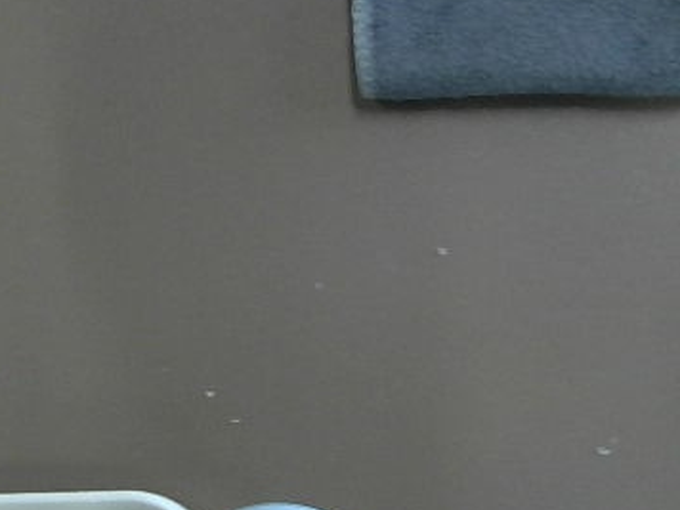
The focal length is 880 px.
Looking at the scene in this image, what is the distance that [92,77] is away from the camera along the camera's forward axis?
0.328 metres

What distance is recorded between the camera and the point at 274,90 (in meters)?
0.318

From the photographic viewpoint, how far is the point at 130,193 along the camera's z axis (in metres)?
0.322

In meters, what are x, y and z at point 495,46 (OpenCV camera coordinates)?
(0.052, -0.070, 0.295)

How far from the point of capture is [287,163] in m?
0.315

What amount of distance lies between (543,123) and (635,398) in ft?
0.321

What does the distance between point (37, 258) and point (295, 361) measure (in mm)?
103

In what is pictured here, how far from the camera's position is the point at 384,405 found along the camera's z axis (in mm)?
303

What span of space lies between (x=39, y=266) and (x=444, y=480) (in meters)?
0.164

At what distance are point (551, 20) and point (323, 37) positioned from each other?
79mm

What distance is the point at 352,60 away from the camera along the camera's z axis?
315mm

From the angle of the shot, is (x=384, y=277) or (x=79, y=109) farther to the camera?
(x=79, y=109)

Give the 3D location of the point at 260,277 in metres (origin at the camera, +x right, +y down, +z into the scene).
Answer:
(-0.028, 0.008, 0.313)

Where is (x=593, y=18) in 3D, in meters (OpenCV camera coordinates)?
(0.084, -0.079, 0.294)

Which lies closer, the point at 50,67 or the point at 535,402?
the point at 535,402

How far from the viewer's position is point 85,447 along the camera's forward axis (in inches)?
12.44

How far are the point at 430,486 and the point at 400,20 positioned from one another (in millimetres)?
159

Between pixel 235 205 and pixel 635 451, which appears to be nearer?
pixel 635 451

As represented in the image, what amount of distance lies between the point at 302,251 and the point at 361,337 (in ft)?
0.121

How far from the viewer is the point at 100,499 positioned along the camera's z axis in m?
0.306

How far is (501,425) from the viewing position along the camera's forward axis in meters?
0.297
